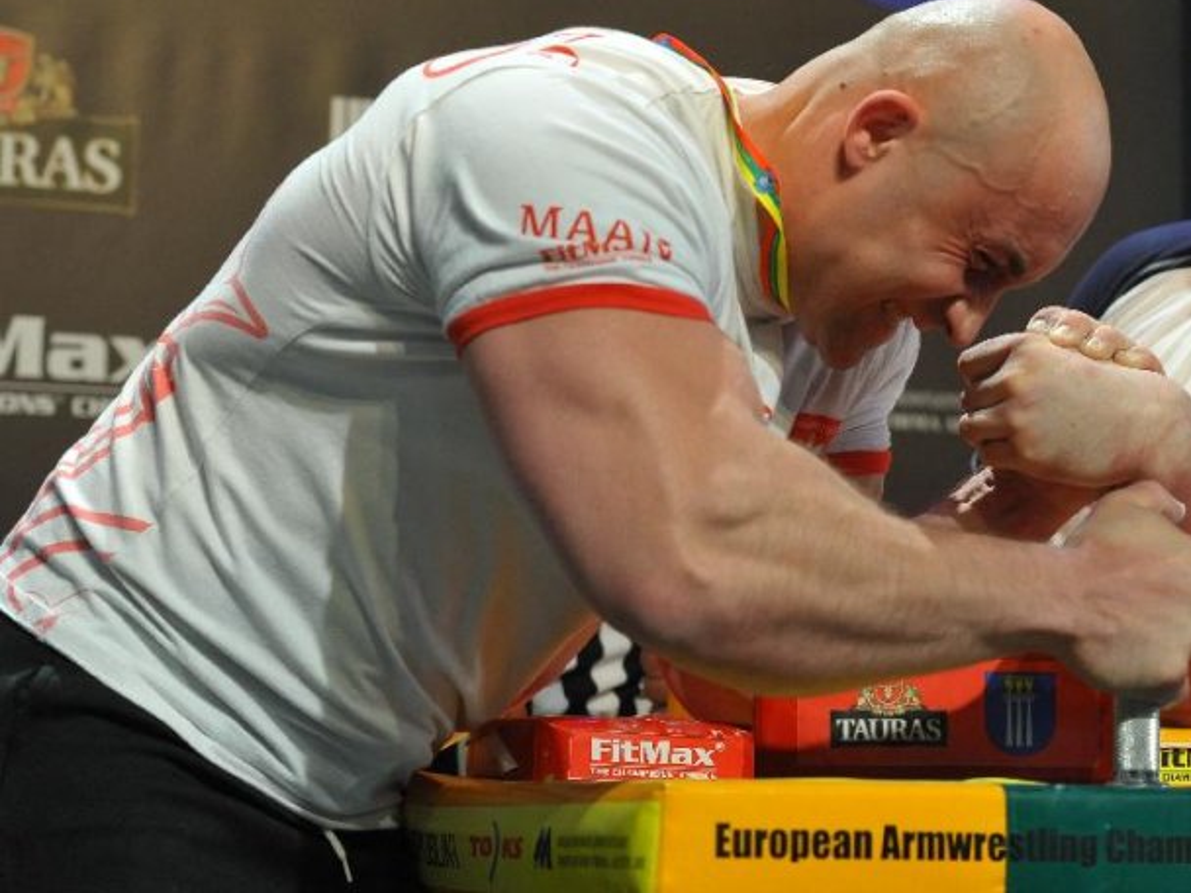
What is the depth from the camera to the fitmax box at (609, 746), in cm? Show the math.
Edge pixels: (465, 749), (753, 749)
Real span parallel to the image plane ≈ 18.4 cm
Span in the image = 753 - 465 = 288 px
Focal length ≈ 4670 px
Distance = focal length * real span / span in the image = 4670 * 18.4 / 288 = 298.4 cm
